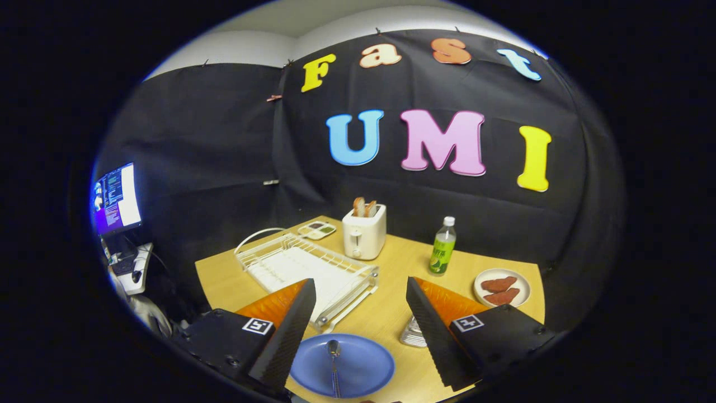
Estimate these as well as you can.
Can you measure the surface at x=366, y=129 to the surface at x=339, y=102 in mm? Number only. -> 226
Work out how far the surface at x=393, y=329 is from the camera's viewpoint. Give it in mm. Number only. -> 314
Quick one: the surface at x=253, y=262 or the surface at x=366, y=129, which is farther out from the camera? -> surface at x=366, y=129
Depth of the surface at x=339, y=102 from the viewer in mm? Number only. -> 726
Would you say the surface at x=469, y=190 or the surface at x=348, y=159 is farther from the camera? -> surface at x=348, y=159
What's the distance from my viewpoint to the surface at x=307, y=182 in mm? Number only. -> 976
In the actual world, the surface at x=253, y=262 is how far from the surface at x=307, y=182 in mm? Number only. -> 584
